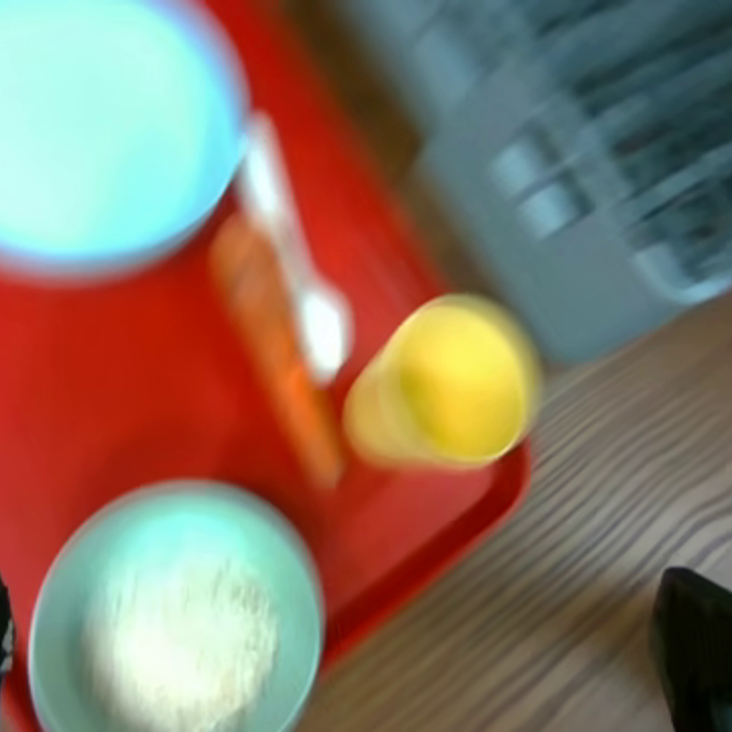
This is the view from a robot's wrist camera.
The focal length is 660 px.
Operator: If the pale blue bowl at 198,517 were dragged vertically to the bottom of the photo, would the bottom-left quarter contain it?
(A) no
(B) yes
Robot: (B)
Operator: Which side border of the image, left or right, has less space between it and the red tray at 31,397?
(A) right
(B) left
Robot: (B)
Operator: Using clock directions with 12 straight ahead, is the red tray at 31,397 nearer 9 o'clock or 3 o'clock for someone behind the camera facing the same way?
(A) 9 o'clock
(B) 3 o'clock
Robot: (A)
